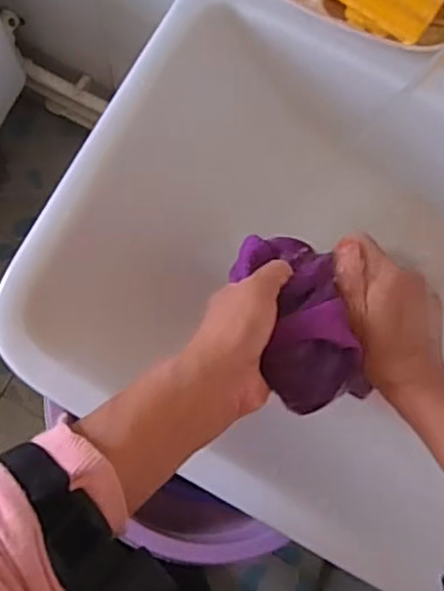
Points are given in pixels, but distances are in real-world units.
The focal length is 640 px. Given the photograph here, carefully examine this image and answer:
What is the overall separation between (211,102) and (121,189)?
0.358ft

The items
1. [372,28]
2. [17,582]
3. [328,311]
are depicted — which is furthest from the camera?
[372,28]

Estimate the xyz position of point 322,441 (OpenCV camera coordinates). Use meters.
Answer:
(0.103, 0.153, 0.704)

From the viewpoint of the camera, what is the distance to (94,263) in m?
0.517

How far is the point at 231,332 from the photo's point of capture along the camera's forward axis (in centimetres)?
39.3

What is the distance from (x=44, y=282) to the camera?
481 mm

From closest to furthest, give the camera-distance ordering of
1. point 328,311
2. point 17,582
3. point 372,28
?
point 17,582 → point 328,311 → point 372,28

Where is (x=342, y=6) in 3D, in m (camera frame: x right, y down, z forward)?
(0.094, -0.230, 0.508)

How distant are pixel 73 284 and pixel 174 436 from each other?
7.35 inches

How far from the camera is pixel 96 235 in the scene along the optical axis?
0.512 metres

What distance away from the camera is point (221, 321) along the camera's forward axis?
15.76 inches

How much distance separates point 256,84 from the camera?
559mm

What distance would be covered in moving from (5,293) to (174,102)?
0.207m

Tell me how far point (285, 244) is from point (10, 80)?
2.413 feet

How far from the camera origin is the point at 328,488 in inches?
27.49

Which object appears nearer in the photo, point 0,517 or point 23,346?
point 0,517

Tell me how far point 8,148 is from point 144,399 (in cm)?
115.0

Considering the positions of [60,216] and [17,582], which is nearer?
[17,582]

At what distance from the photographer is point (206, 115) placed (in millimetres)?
546

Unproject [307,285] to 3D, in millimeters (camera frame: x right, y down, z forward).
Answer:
(58, -8, 452)

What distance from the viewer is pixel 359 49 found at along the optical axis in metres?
0.525

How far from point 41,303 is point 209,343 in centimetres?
16.1
